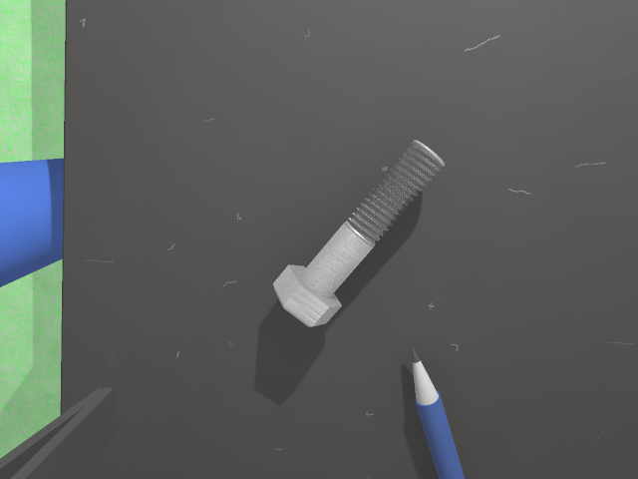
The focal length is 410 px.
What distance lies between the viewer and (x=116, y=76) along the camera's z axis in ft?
0.672

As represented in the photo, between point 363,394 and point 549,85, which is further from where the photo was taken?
point 363,394

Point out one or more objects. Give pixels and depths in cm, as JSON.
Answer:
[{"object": "bolt", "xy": [353, 240], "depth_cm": 19.8}, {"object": "marker", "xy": [435, 423], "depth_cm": 23.3}]

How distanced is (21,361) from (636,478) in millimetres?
1144

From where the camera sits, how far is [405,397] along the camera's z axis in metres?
0.247

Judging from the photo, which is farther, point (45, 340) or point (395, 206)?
point (45, 340)

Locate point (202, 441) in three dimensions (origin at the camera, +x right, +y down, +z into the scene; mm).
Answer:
(-73, 127, 256)

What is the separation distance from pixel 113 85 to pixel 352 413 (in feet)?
0.745

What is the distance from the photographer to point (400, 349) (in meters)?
0.239

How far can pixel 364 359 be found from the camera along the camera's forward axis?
24.1 cm

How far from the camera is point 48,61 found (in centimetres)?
79.6

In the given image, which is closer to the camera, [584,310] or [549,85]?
[549,85]

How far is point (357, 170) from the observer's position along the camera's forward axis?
0.704ft

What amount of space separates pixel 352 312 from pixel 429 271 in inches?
1.94

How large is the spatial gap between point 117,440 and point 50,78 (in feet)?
2.662

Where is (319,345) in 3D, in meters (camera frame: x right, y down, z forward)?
(0.000, 0.062, 0.239)

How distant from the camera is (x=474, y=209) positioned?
8.62 inches

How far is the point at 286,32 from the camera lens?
0.199 m
